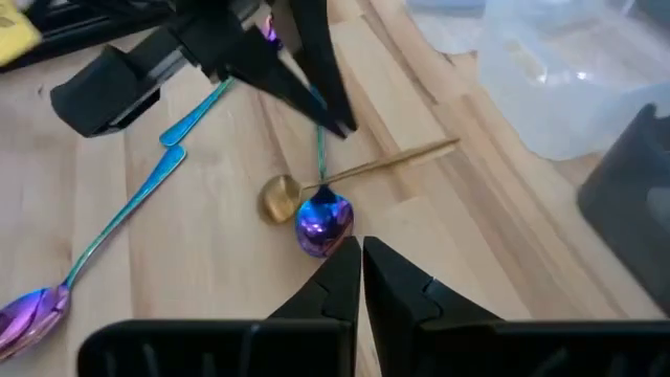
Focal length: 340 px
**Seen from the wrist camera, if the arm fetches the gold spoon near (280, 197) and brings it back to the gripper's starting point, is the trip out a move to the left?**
yes

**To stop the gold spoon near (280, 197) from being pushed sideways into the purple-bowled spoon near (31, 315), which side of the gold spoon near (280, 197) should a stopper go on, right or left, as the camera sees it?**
left

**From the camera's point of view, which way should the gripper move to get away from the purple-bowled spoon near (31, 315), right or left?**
right

